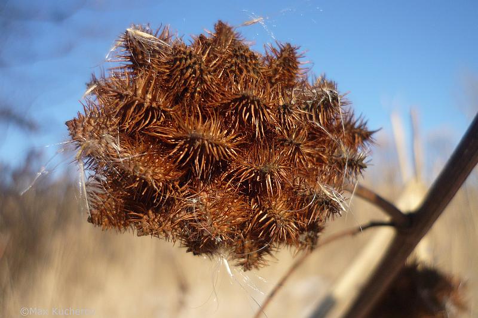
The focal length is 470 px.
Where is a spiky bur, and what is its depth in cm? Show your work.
Position in the image: (217, 145)
Opposite edges: (69, 122), (360, 172)
Size in the image = sqrt((360 - 69)**2 + (172 - 122)**2) = 295 px
Physical size ~ 3.5 cm
Depth = focal length * physical size / size in the image = 470 * 3.5 / 295 = 5.6 cm
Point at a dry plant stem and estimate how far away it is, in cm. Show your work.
Position in the image: (382, 204)
Opposite edges: (349, 187), (409, 224)
Size in the image = sqrt((409 - 349)**2 + (224 - 187)**2) = 70 px
Physical size ~ 1.1 cm
Depth = focal length * physical size / size in the image = 470 * 1.1 / 70 = 7.4 cm
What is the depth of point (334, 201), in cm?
5.8
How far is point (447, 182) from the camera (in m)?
0.069
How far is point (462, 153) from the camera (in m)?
0.066
